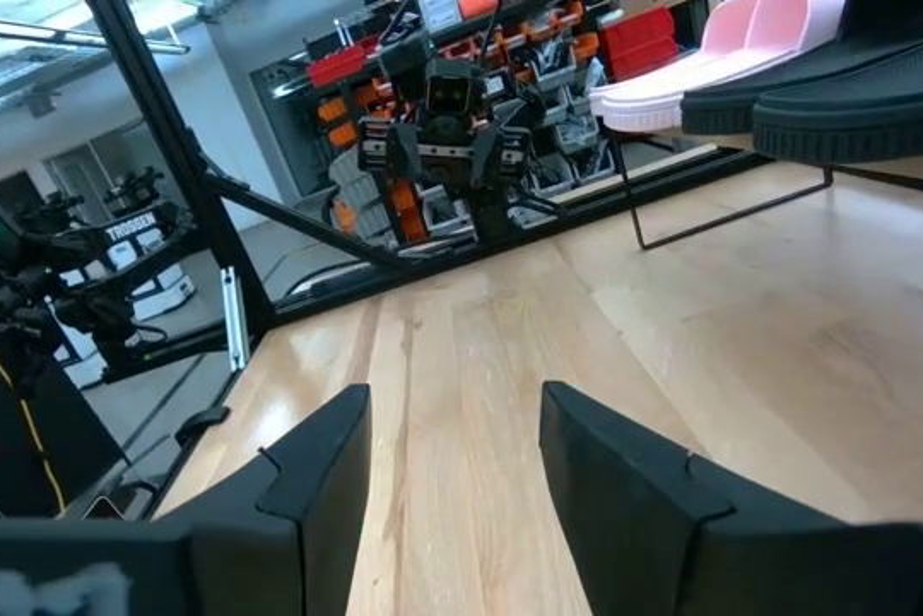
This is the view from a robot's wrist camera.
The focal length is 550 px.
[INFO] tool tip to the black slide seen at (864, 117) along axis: 14.9 cm
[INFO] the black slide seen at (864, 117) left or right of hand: Right
